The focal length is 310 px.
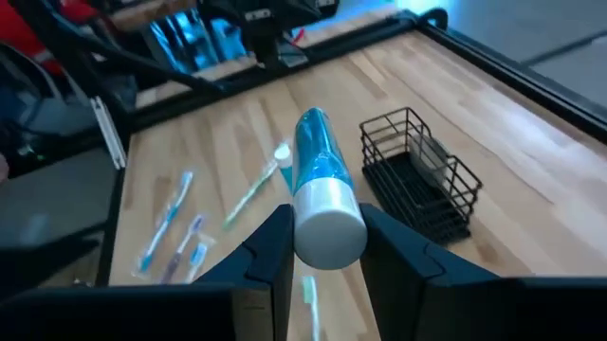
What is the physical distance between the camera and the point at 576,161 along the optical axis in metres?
0.419

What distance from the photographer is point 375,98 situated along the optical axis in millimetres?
600

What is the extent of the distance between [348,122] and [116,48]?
468 mm

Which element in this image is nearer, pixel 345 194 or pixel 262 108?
pixel 345 194

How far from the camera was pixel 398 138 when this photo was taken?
20.21 inches

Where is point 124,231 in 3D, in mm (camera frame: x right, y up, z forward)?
(-291, -106, 505)

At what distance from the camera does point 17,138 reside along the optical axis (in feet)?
2.184

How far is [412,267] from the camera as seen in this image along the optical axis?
0.217ft

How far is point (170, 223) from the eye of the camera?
494 millimetres

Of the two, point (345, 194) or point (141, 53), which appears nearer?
point (345, 194)

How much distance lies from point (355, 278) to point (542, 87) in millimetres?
443

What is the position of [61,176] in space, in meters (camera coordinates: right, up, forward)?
(-0.510, -0.020, 0.649)

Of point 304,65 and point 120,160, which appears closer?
point 120,160

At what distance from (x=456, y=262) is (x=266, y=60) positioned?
0.695 metres

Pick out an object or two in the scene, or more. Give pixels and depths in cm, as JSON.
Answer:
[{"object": "caddy", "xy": [420, 177], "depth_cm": 44.2}, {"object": "white cap", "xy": [321, 189], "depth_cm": 9.9}]

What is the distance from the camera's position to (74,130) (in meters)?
0.734

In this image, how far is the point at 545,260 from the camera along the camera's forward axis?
35.0 cm

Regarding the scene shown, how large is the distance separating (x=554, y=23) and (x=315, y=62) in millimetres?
2194
